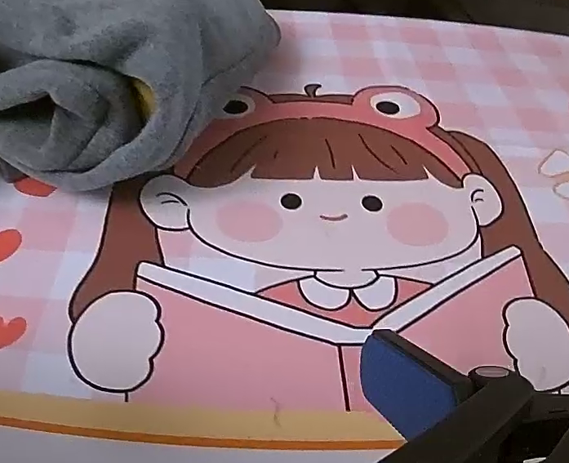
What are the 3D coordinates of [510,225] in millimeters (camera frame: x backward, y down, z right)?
(-272, -1, 106)

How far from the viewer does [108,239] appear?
0.814 ft

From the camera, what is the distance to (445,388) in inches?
3.96

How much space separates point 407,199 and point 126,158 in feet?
0.424

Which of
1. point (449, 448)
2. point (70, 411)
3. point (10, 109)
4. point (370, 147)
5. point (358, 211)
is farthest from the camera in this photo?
point (370, 147)

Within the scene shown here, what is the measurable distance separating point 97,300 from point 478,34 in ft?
1.136

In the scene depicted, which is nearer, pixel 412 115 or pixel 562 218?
pixel 562 218

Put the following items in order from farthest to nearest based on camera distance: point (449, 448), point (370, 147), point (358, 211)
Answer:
point (370, 147) > point (358, 211) > point (449, 448)

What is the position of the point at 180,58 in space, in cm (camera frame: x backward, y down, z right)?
(-22.4, -6.6, -3.9)

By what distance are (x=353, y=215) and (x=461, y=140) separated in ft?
0.305

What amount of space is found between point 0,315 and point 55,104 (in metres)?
0.092

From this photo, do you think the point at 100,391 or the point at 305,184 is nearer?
the point at 100,391

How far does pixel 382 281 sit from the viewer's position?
0.243 m

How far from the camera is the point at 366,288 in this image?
0.239 metres

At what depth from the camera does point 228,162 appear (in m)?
0.293

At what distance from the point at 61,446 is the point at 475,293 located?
166 mm

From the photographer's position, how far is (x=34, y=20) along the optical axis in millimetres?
217

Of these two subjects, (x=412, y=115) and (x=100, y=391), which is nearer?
(x=100, y=391)

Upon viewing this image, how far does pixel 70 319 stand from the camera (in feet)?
0.709

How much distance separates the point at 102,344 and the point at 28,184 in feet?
0.344

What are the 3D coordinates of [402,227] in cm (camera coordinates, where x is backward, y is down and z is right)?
(-26.6, -0.1, 5.2)

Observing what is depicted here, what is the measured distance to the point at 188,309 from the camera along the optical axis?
225 millimetres

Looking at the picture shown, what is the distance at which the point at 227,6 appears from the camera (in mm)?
286
